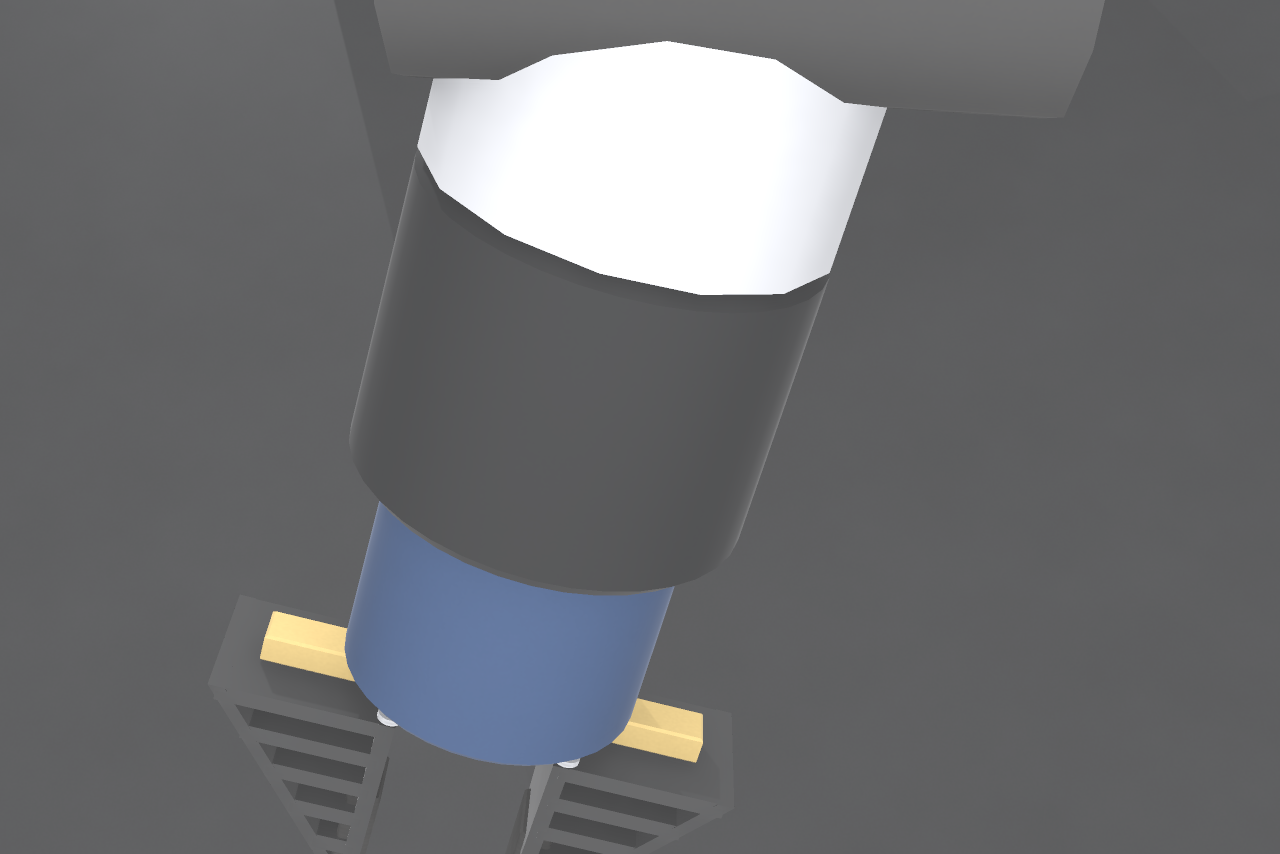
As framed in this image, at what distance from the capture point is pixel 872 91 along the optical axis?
0.316 m

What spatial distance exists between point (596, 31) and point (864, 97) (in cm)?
4.4

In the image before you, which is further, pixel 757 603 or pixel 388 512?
pixel 757 603

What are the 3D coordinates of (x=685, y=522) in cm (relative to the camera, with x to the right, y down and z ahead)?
(0.8, 1.6, 35.3)

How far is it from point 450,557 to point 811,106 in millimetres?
104

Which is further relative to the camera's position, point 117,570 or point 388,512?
point 117,570

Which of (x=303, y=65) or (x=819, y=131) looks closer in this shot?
(x=819, y=131)

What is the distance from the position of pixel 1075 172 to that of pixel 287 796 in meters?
0.495

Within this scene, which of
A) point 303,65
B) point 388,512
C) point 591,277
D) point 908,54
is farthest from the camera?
point 303,65

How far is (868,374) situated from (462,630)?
410 mm

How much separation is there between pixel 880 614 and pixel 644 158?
416 mm

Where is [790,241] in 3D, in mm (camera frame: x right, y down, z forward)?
(24, -30, 331)

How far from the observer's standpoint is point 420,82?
2.694 ft

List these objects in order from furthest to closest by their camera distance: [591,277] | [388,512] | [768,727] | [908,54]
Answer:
[768,727] > [388,512] > [591,277] > [908,54]

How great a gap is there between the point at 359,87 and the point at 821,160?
522 millimetres

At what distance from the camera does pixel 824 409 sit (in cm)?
74.9

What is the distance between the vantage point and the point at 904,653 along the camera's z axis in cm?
70.1

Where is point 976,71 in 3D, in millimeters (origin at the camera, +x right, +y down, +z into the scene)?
(50, -53, 308)

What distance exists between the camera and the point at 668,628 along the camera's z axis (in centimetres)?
70.5

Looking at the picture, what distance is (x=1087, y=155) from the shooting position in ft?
2.651

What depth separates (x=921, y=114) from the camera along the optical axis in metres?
0.817

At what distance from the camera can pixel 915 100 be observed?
1.043ft

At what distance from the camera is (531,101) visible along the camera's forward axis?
31.7 cm
